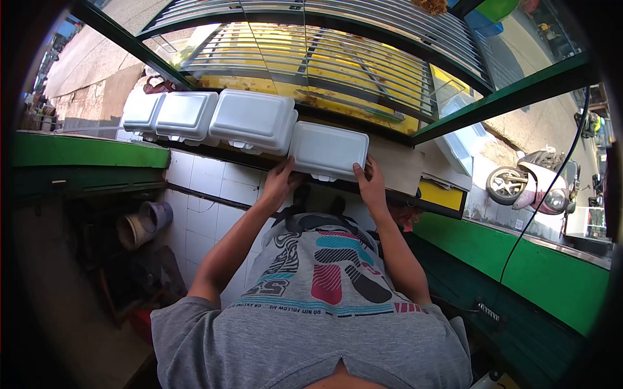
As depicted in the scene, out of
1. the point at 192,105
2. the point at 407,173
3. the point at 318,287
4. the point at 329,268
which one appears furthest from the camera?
the point at 407,173

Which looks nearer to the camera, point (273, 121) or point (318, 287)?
point (318, 287)

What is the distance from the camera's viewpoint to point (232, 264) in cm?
37.3

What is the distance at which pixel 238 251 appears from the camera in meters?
0.38

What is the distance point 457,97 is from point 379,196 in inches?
18.93

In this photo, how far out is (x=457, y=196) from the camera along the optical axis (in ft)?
1.74

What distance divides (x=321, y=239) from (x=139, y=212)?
155.0 cm

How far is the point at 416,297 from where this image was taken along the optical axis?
32.1 centimetres

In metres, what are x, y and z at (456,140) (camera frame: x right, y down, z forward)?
(0.439, -0.158, 0.494)

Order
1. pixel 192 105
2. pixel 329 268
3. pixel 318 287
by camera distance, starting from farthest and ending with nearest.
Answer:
pixel 192 105, pixel 329 268, pixel 318 287

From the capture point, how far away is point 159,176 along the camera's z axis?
1.23 m

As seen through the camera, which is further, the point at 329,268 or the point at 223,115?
the point at 223,115

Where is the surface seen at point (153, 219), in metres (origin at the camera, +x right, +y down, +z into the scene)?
(-1.296, 0.227, 1.198)

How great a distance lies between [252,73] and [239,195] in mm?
1089

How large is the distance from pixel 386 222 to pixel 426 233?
55.0cm

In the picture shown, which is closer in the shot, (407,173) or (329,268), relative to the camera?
(329,268)

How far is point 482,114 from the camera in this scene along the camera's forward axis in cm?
22.1

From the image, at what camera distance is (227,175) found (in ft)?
4.38

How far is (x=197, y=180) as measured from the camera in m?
1.33

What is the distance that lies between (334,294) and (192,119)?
450 millimetres

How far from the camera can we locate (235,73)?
15.39 inches

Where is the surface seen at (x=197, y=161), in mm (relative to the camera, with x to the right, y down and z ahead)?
(-896, -227, 1316)

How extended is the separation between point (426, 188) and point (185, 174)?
156.1 cm
